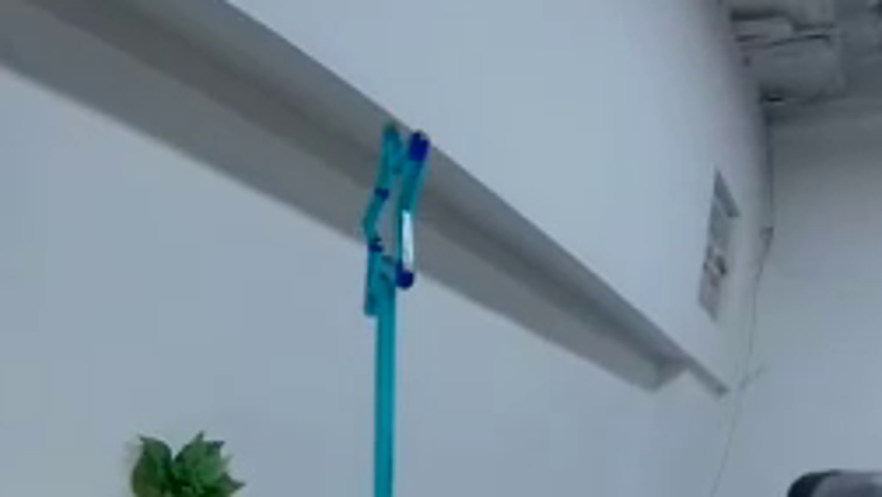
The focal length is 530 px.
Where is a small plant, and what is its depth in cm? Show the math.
Position in the image: (190, 477)
Opposite edges: (136, 496), (222, 449)
Apparent size = √((222 − 136)² + (496 − 449)²) = 98 px
Actual size ≈ 15.2 cm
Depth = focal length × actual size / apparent size = 530 × 15.2 / 98 = 82.2 cm
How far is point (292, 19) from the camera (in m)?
0.676
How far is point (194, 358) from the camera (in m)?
0.803
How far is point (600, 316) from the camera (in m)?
1.652
